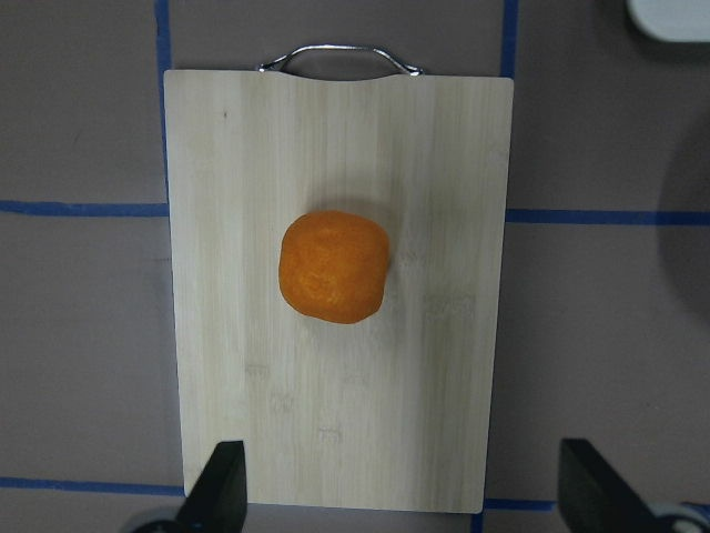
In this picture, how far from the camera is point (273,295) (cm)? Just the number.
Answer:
31.8
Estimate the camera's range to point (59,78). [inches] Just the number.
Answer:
12.8
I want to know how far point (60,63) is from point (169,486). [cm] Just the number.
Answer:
30.3
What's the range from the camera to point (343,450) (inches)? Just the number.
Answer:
13.4
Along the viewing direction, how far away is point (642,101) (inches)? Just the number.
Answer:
12.5
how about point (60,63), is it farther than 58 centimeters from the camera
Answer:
no
